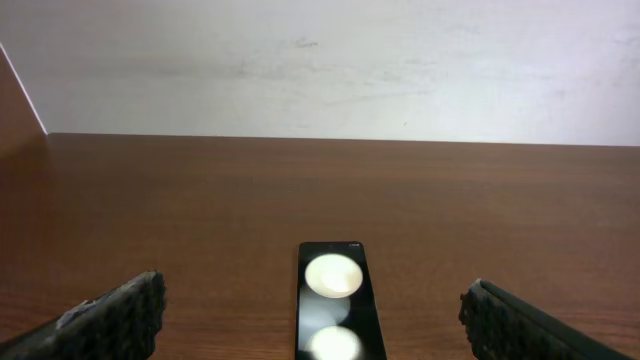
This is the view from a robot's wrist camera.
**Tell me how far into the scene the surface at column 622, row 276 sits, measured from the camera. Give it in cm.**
32.7 centimeters

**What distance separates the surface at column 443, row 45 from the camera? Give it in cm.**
53.1 centimeters

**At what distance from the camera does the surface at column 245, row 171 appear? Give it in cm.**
50.6 centimeters

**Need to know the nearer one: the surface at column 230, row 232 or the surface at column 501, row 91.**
The surface at column 230, row 232

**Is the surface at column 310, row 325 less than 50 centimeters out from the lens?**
Yep

